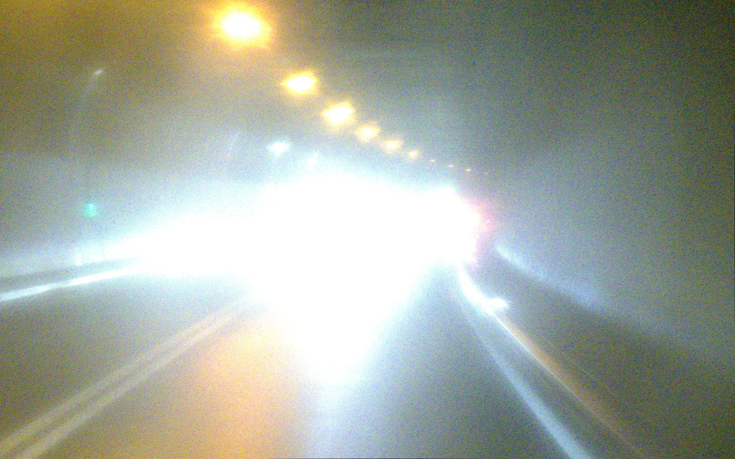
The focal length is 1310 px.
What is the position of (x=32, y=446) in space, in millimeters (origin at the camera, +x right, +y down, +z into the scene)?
(-2123, 1406, 8378)

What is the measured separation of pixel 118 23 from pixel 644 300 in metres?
13.3

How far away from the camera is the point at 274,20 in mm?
23743

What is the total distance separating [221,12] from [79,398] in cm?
1431

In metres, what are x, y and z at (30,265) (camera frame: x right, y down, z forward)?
(-6.65, 0.80, 26.03)

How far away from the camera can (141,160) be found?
36093 millimetres

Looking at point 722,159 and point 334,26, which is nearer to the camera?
point 722,159

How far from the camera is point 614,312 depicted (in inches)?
649

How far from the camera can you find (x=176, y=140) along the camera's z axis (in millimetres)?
39673

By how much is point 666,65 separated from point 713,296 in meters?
2.91

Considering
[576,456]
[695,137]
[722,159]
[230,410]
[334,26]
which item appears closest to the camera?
[576,456]

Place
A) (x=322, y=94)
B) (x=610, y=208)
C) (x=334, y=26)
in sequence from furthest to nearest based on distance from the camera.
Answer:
(x=322, y=94), (x=334, y=26), (x=610, y=208)

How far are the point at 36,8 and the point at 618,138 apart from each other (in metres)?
10.6

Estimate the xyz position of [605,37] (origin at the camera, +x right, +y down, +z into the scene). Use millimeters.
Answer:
(3102, -2409, 16956)

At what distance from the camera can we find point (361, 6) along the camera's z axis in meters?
23.1

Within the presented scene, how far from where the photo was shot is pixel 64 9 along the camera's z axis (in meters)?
22.8

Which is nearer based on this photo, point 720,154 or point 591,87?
point 720,154

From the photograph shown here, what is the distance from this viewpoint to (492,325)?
17.5 m

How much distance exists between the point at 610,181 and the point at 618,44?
2445 millimetres

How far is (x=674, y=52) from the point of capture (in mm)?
13653

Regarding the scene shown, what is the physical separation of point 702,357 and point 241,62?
69.6ft

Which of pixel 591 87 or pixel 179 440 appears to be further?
pixel 591 87

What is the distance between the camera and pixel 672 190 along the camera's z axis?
13867 mm
